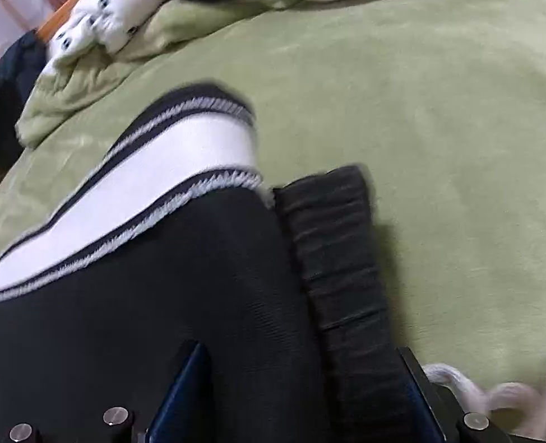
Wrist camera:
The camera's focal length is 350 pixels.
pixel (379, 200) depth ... 6.6 inches
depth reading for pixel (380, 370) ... 3.7 inches
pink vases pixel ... not visible
